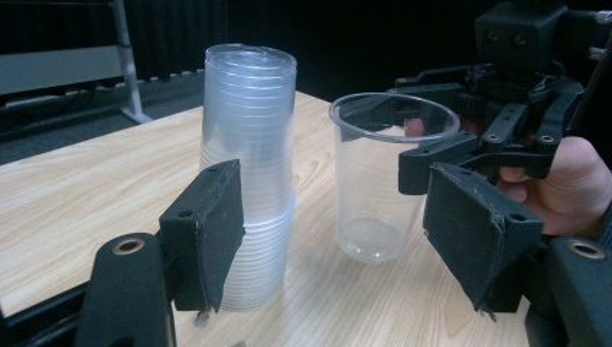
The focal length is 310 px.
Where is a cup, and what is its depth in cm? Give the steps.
Pixel: (387, 122)
Opposite edges: (392, 92), (401, 253)
Size in the image = √((401 - 392)² + (253 - 92)²) = 161 px
Real size ≈ 10.4 cm
Distance from the camera = focal length × real size / size in the image = 310 × 10.4 / 161 = 20.0 cm
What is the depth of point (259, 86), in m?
0.16
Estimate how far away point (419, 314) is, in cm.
26.1
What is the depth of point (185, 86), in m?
2.27
